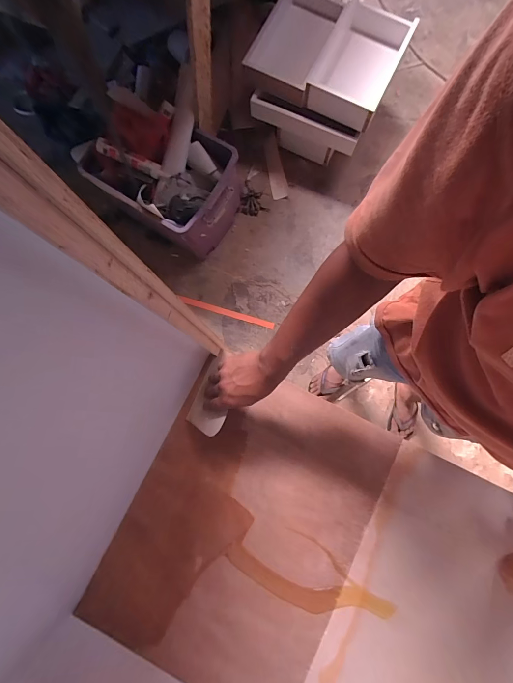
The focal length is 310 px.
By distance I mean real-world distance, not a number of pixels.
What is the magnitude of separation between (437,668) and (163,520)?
541 mm

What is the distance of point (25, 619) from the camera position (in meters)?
0.532

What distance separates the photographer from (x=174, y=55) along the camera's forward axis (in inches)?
62.70

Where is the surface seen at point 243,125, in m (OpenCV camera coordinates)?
(-0.052, -0.969, 1.398)

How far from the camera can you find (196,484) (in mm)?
610

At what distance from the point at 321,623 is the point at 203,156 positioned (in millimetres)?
1392

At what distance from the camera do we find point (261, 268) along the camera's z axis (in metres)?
1.371

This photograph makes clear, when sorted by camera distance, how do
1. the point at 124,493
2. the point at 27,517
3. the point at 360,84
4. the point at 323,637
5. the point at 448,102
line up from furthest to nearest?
the point at 360,84, the point at 124,493, the point at 27,517, the point at 323,637, the point at 448,102

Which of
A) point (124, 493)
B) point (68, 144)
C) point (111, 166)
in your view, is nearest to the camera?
point (124, 493)

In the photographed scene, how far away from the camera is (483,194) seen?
0.543 feet

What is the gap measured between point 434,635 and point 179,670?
45.5 cm

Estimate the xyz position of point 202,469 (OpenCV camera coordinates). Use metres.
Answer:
(-0.102, 0.247, 0.614)

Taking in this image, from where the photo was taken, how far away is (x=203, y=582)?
1.888 feet

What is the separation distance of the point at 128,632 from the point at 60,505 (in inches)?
10.31

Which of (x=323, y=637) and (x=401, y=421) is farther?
(x=401, y=421)

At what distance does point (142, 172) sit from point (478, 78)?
123.3cm

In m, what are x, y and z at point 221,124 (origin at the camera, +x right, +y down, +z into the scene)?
(-0.153, -0.970, 1.397)

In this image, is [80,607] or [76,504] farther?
[76,504]

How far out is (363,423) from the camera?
607 mm

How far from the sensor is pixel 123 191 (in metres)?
1.184

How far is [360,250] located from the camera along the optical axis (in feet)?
0.966

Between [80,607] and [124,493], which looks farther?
[124,493]

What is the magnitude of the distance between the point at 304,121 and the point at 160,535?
1439 mm
